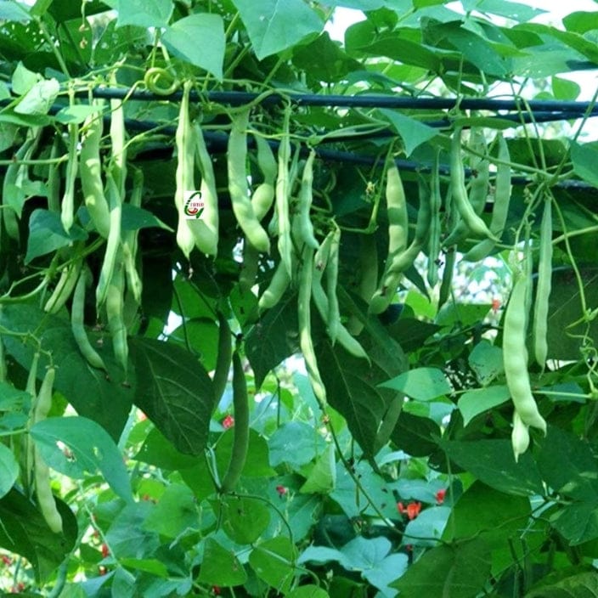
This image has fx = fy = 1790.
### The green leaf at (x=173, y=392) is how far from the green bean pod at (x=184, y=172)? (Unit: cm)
A string stretched from the green bean pod at (x=184, y=172) to the green leaf at (x=173, y=392) would measure 29.4 centimeters.

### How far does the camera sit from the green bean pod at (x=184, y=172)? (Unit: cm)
The distance from the camera to the green bean pod at (x=184, y=172) is 145.6 centimeters.

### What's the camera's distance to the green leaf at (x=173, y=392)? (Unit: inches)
The green leaf at (x=173, y=392) lies at roughly 66.1 inches from the camera.

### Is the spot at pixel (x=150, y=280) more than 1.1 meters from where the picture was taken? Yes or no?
Yes.

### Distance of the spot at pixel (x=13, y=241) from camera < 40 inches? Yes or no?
No.

